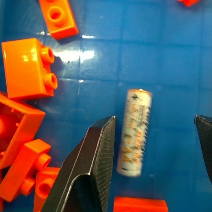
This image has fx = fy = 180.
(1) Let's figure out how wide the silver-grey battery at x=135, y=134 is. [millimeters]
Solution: 14 mm
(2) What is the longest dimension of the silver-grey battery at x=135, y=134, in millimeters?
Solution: 51 mm
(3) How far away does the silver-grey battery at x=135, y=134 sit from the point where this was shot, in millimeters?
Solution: 102 mm
